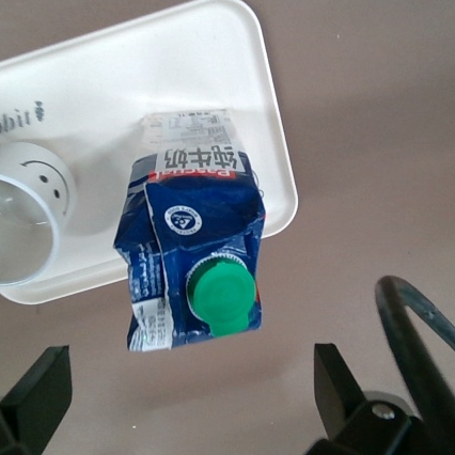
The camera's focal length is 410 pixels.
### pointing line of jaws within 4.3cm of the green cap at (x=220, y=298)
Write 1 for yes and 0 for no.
1

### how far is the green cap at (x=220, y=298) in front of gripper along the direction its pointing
Depth-wise, along the approach, the green cap at (x=220, y=298) lies in front of the fingers by 0.018m.

